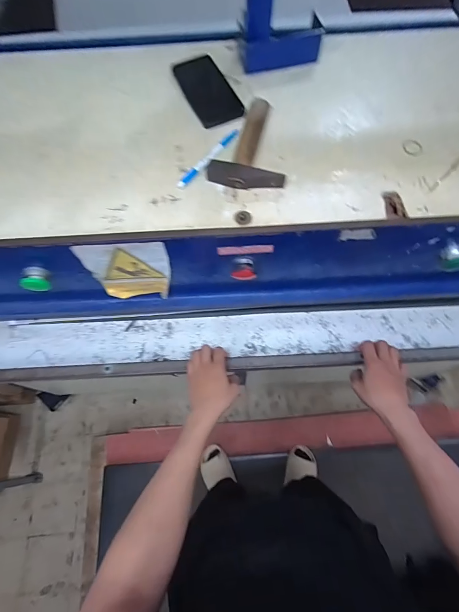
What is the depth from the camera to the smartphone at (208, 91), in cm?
55.1
